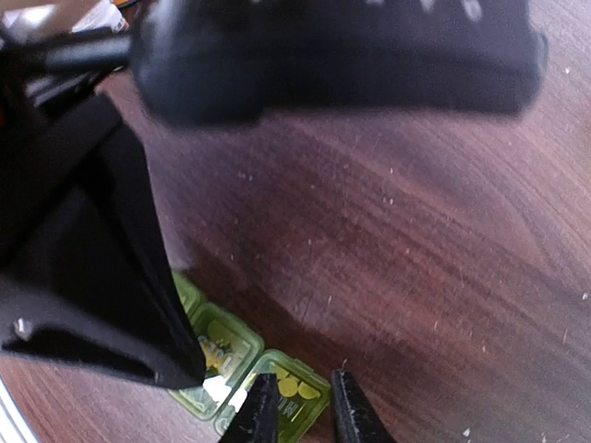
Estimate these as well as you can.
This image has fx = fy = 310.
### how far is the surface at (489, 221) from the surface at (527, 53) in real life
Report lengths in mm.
121 millimeters

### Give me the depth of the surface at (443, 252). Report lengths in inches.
4.9 inches

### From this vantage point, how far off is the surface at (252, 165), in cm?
14.4 centimeters

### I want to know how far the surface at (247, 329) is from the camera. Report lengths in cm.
10.8 centimeters

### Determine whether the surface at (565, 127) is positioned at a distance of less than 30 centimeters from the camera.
Yep

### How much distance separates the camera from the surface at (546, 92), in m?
0.141 meters

